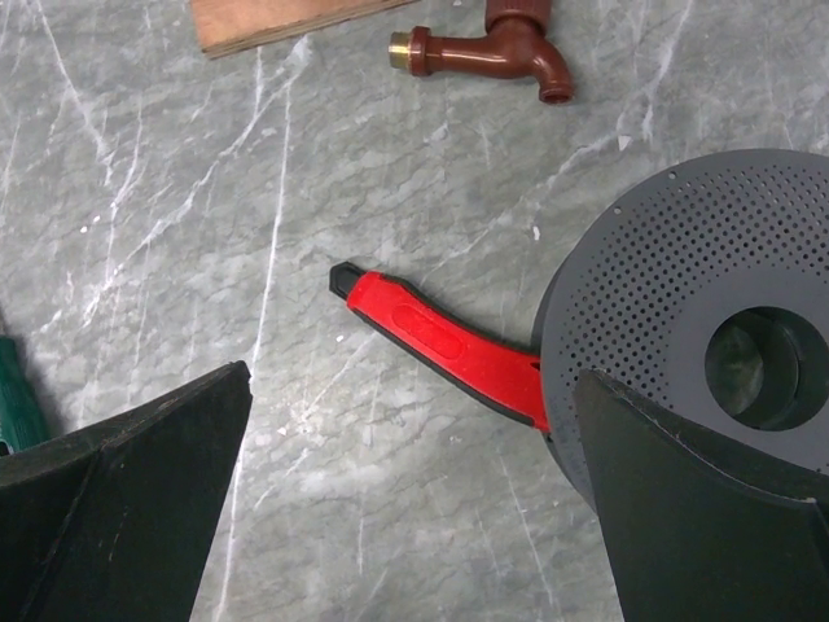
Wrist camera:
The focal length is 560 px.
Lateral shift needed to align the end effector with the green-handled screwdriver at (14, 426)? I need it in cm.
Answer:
Approximately 23.1cm left.
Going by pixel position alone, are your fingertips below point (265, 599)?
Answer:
No.
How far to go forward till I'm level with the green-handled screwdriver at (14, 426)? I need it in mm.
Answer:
Approximately 70mm.
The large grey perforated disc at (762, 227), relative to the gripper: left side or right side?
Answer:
Easy: right.
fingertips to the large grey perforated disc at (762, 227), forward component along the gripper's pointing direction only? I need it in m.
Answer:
Estimated 0.108m.
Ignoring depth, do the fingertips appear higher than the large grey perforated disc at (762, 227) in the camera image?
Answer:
No.
